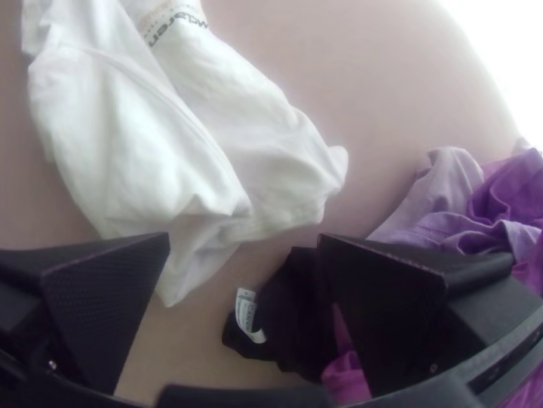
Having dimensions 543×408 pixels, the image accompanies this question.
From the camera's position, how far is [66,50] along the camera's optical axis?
0.381 ft

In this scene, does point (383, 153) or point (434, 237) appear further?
point (383, 153)

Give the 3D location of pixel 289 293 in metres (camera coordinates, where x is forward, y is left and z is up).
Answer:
(0.189, -0.015, -0.068)

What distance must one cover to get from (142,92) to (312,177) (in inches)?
4.38

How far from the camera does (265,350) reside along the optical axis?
0.632 ft

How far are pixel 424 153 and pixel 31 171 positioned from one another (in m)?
0.41

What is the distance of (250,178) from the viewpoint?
0.16 meters

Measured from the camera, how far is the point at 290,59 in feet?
0.64

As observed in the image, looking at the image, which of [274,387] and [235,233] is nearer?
[235,233]

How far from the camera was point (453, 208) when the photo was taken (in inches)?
6.50

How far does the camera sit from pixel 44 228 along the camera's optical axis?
7.69 inches

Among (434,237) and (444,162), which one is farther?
(444,162)

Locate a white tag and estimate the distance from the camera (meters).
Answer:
[248, 310], 0.202 meters

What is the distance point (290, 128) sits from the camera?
0.16 meters

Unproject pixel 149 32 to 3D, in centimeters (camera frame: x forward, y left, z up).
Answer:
(14.5, 8.8, 12.5)

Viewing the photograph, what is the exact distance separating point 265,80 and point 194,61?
0.165 ft

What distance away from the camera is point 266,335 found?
7.29 inches

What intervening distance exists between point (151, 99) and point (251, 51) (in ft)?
0.37
